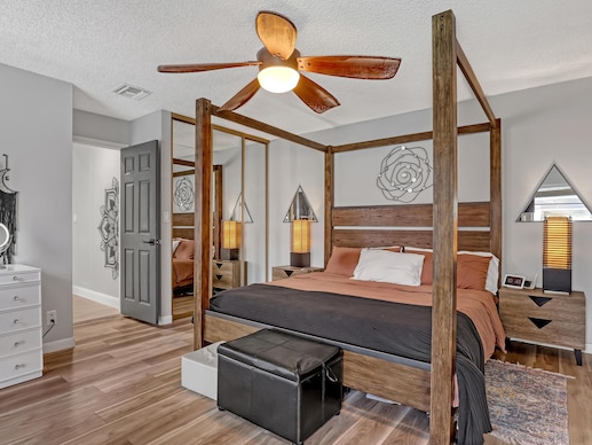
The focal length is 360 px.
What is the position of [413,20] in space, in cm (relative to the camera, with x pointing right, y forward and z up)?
(79, 250, 137)

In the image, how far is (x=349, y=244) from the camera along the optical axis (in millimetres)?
4763

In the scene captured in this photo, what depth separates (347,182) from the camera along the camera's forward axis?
4.90 m

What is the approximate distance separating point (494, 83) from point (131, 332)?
15.2 feet

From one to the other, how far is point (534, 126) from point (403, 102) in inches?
50.5

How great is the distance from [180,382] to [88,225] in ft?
13.3

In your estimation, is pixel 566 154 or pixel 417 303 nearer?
pixel 417 303

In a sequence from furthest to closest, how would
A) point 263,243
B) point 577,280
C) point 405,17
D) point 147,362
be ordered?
point 263,243, point 577,280, point 147,362, point 405,17

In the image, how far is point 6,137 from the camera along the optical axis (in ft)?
9.72

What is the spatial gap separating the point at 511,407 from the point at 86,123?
193 inches

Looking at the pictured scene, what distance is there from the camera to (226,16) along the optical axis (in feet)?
7.75

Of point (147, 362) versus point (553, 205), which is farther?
point (553, 205)

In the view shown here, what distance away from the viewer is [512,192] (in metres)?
3.88

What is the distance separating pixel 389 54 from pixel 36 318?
141 inches

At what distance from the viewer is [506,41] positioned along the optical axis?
2.84m

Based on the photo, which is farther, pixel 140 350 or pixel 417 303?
pixel 140 350

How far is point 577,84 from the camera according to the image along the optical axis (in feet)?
11.8

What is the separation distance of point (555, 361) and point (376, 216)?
222 centimetres

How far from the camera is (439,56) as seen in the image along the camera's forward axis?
202cm

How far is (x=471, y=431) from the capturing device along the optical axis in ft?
6.56

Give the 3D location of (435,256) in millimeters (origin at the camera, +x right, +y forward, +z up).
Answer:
(753, 2012, -184)

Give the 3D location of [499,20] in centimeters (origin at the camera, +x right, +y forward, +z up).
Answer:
(136, 253, 137)

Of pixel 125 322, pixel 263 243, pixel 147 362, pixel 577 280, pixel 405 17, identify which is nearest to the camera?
pixel 405 17
